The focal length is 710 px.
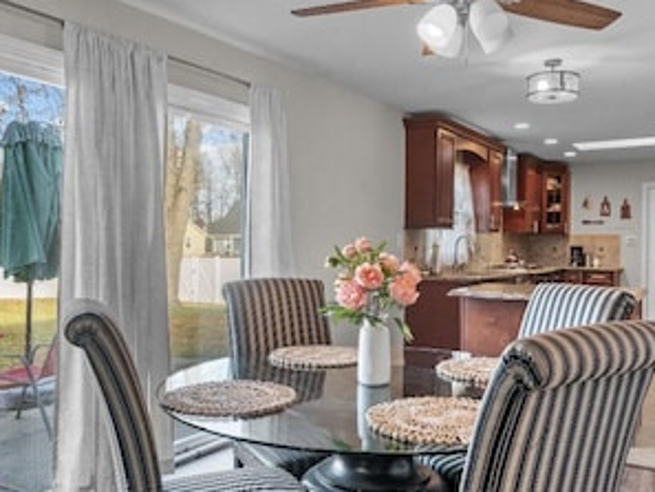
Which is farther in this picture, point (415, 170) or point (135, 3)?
point (415, 170)

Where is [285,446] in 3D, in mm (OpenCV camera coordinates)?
(-101, 489, 1750)

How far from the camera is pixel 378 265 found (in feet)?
7.56

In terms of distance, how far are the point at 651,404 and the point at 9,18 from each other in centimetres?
470

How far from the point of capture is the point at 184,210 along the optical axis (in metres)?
4.03

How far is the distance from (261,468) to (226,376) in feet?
1.27

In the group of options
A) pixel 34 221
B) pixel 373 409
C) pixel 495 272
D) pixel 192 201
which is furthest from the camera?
pixel 495 272

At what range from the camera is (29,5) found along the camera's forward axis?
3.00m

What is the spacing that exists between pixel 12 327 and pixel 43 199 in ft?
1.90

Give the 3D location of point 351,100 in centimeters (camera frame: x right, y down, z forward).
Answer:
(19, -111, 543)

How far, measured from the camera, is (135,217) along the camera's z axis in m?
3.36

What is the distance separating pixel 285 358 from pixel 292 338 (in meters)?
0.46

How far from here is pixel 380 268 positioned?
2294 mm

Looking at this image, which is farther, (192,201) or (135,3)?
(192,201)

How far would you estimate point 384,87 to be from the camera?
530 cm

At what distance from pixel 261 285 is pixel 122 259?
0.66 meters

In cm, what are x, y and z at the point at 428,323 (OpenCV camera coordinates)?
(88, 66, 612)

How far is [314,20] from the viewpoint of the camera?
3798 millimetres

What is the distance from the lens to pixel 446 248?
7313 millimetres

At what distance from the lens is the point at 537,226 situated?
9.11m

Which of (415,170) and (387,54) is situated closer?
(387,54)

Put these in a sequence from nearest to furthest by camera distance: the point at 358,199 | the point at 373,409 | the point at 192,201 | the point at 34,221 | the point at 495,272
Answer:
1. the point at 373,409
2. the point at 34,221
3. the point at 192,201
4. the point at 358,199
5. the point at 495,272

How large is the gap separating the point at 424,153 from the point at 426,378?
397 centimetres
